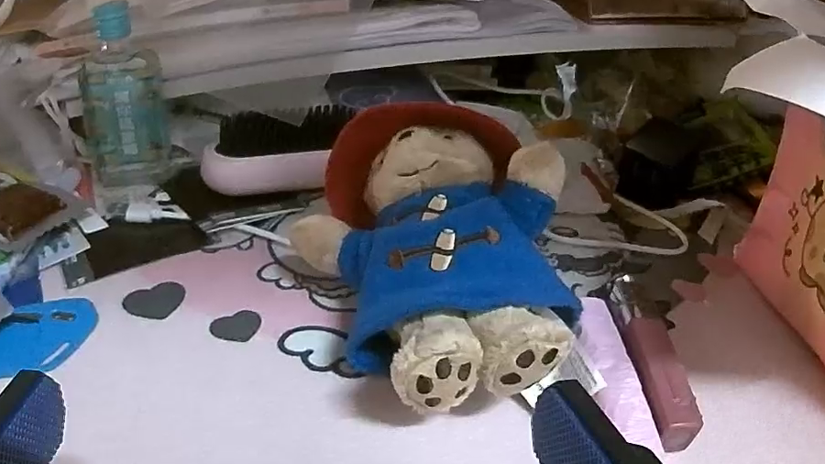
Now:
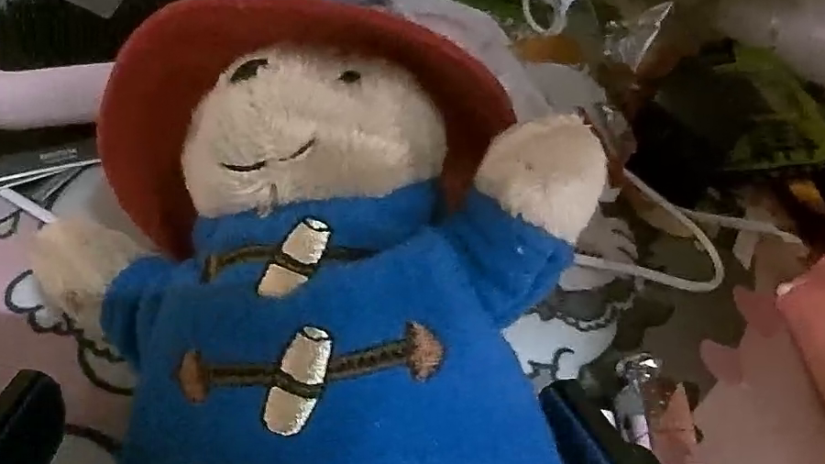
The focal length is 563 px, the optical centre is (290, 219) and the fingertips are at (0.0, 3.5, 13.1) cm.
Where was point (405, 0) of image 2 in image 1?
[464, 106]
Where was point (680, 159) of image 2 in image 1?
[651, 182]
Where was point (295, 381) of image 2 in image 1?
[442, 249]
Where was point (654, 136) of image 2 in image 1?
[629, 169]
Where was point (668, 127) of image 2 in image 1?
[638, 161]
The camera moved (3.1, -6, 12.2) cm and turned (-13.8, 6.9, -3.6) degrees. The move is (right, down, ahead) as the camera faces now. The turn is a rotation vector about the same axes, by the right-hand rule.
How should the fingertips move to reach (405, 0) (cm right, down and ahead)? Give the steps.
In image 1: (464, 106)
Lens distortion: too large to triangulate
Depth by eye ≈ 23.0 cm
Right of the camera ≈ 5.0 cm
Down from the camera ≈ -9.6 cm
From the fingertips = (right, down, depth) - fingertips = (5.0, -9.6, 23.0) - (0.0, 3.5, 13.1) = (5.0, -13.1, 9.9) cm
Would closing now pinch that exact spot? no
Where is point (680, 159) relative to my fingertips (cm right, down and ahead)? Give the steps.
In image 1: (651, 182)
Lens distortion: too large to triangulate
Depth by eye ≈ 18.6 cm
Right of the camera ≈ 15.7 cm
Down from the camera ≈ -2.4 cm
From the fingertips = (right, down, depth) - fingertips = (15.7, -2.4, 18.6) - (0.0, 3.5, 13.1) = (15.7, -5.9, 5.5) cm
Would closing now pinch that exact spot? no
